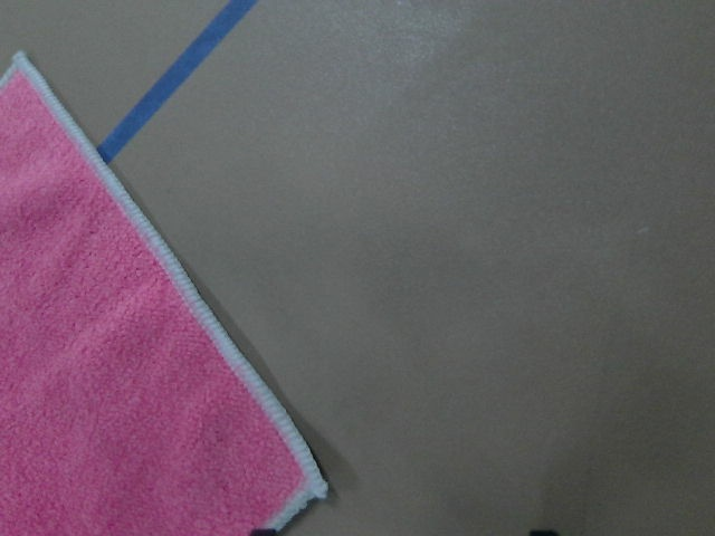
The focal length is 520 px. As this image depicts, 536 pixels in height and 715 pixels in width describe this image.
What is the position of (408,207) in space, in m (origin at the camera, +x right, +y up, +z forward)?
(0.017, 0.020, 0.176)

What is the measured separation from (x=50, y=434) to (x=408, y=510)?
151mm

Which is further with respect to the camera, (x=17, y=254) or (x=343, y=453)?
(x=17, y=254)

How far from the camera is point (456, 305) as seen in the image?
16.7 cm

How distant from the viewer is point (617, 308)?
0.152 meters

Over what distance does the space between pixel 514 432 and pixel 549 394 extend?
16 mm

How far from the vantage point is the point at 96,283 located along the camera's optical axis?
215 millimetres

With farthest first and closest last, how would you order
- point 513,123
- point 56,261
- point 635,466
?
point 56,261 > point 513,123 > point 635,466

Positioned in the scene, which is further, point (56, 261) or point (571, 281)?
point (56, 261)

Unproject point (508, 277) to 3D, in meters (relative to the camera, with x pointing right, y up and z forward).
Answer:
(0.048, -0.004, 0.163)

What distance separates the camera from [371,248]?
179 mm

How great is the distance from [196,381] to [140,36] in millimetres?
150

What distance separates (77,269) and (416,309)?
0.485ft

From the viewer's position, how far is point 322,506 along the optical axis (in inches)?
6.85

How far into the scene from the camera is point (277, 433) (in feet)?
0.593

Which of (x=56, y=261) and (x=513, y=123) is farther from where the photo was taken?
(x=56, y=261)

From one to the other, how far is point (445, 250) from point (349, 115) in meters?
0.061

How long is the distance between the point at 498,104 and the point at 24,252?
0.211m

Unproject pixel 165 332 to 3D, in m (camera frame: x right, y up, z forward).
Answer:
(-0.075, -0.026, 0.200)

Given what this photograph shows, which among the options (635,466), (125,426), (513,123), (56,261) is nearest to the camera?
(635,466)

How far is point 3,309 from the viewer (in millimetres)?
231

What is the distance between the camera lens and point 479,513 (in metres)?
0.158

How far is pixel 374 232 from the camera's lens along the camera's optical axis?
7.05 inches
